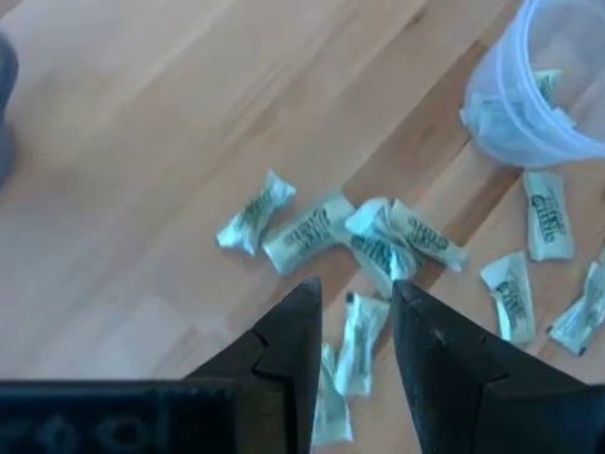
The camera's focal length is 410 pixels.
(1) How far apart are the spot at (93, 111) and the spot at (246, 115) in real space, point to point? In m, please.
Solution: approx. 0.092m
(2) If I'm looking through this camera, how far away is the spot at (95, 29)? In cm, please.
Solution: approx. 26.0cm
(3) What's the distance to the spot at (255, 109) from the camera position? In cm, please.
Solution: approx. 26.5cm
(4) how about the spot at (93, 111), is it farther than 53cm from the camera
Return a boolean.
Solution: false
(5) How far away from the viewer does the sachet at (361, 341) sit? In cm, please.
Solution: approx. 25.2cm
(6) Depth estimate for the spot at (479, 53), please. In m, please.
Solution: approx. 0.287m
